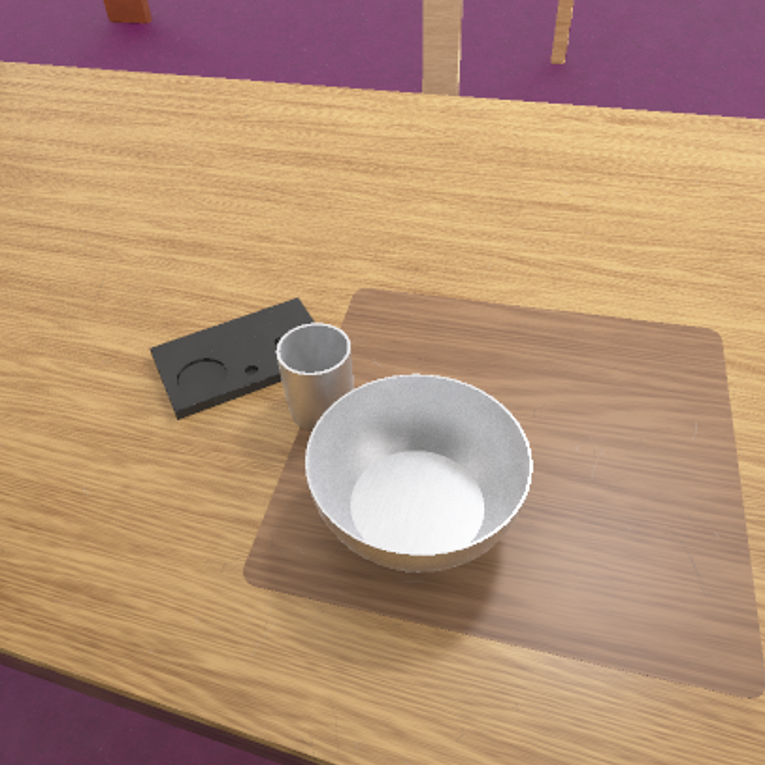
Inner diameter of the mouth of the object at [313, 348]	4.8 cm
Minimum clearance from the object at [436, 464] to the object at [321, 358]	2.1 cm
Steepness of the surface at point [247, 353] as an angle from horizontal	0°
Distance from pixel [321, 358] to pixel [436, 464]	11.9 cm
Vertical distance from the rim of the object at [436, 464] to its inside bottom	5.1 cm
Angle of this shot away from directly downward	44°
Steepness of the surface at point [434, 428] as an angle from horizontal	54°
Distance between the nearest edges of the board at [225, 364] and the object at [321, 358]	1.6 cm
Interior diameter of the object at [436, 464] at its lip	13.3 cm
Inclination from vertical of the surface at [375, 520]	90°
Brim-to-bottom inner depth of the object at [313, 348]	5.4 cm
